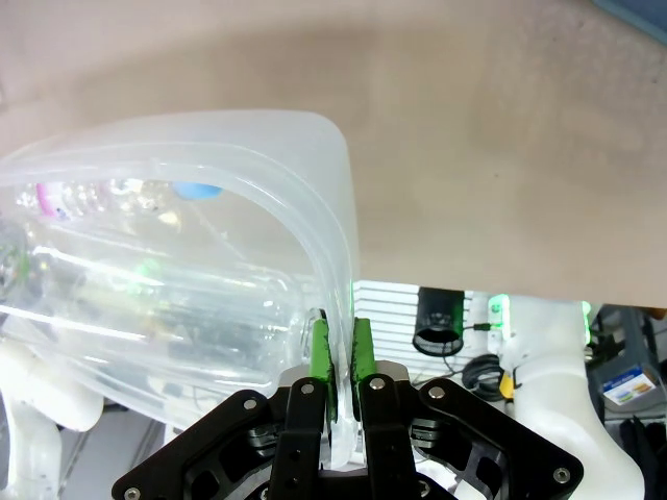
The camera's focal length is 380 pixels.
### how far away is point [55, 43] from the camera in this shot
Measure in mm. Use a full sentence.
Seen from the camera, point [55, 43] lies at a depth of 281 millimetres.

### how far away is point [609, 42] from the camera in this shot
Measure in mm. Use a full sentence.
Seen from the camera, point [609, 42] lies at a depth of 191 millimetres.

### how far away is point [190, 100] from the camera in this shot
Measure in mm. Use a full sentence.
Seen from the camera, point [190, 100] lies at a depth of 313 millimetres.

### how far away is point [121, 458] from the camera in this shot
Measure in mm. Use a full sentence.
Seen from the camera, point [121, 458] lies at a depth of 2529 millimetres.

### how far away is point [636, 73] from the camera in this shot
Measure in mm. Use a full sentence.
Seen from the camera, point [636, 73] lies at a depth of 197 millimetres.

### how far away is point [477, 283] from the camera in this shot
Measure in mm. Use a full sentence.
Seen from the camera, point [477, 283] lies at a depth of 390 millimetres.

